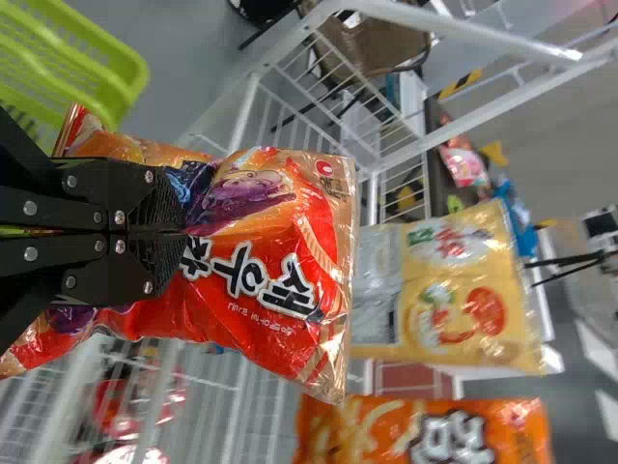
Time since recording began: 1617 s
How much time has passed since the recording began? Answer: 1617 seconds
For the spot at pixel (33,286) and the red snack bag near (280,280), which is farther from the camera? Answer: red snack bag near (280,280)
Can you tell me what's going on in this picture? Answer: A black gripper holds up a shiny red snack bag with Korean writing, with white wire racks, other colourful packets and a green basket around it.
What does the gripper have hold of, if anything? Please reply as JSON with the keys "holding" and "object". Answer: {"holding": true, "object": "red snack bag with Korean writing"}
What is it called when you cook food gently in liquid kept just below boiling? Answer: Simmering
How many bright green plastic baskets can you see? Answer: There is one bright green plastic basket.
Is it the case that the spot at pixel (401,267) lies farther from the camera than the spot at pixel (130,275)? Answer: Yes.
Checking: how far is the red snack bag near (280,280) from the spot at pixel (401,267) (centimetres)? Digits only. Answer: 26.3
